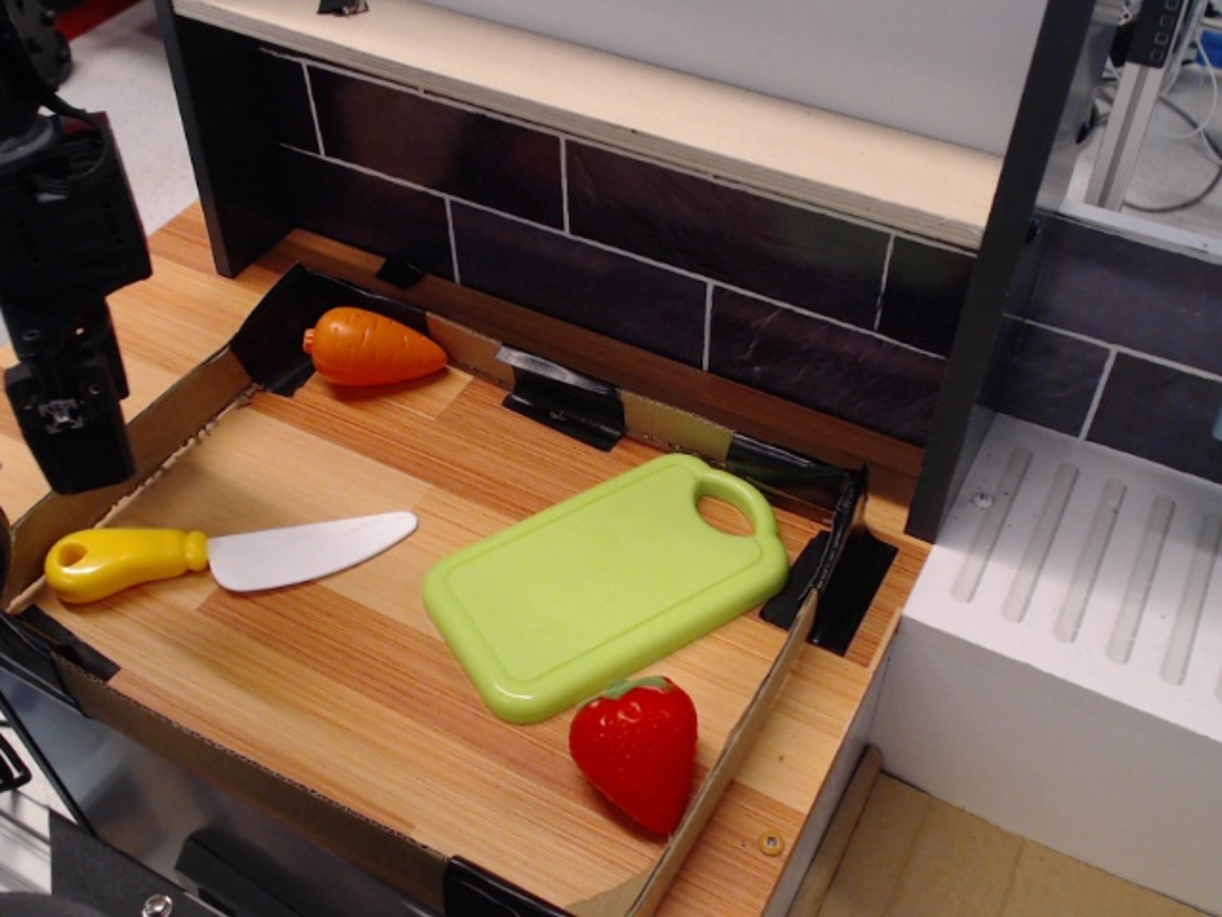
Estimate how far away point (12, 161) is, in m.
0.330
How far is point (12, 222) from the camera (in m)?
0.343
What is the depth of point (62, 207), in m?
0.346
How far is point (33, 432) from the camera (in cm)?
35.3
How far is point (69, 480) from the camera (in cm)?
37.6
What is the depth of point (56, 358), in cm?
34.6
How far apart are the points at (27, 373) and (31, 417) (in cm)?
1.4
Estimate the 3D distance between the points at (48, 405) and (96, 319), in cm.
7.9
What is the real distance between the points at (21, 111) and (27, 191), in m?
0.023
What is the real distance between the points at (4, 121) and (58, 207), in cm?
2.8
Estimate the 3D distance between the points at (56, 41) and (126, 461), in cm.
13.0
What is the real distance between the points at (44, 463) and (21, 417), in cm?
1.9
